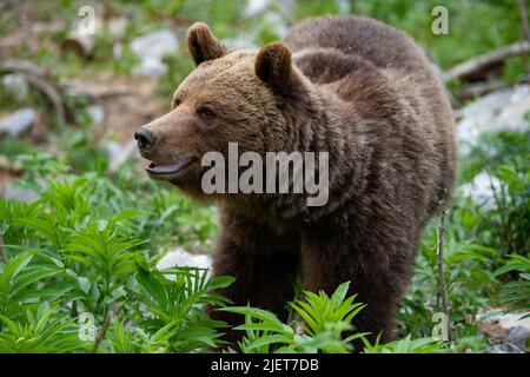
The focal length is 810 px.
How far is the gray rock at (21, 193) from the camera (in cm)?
834.4
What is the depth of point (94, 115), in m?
11.094
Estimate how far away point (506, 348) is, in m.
4.820
